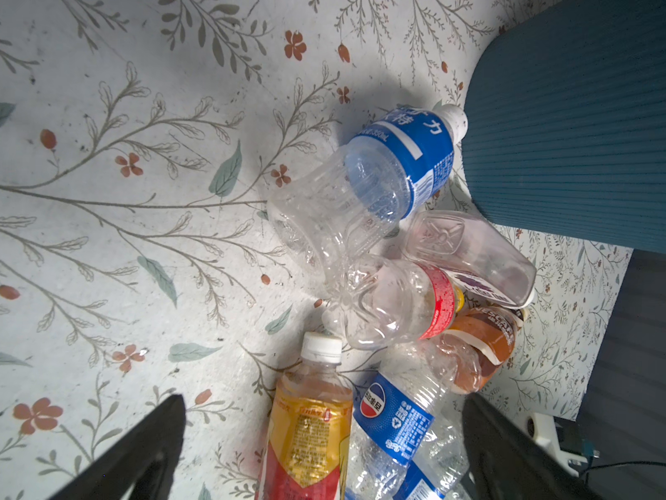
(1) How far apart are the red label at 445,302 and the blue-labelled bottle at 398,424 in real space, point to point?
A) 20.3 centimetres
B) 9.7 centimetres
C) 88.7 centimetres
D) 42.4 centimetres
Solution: B
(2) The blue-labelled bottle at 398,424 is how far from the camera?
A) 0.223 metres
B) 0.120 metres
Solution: A
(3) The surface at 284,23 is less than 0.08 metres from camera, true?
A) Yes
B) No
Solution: B
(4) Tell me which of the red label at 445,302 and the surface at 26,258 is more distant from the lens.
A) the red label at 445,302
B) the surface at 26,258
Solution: A
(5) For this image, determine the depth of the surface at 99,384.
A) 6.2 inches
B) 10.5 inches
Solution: A
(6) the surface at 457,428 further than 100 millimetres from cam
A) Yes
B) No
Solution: A
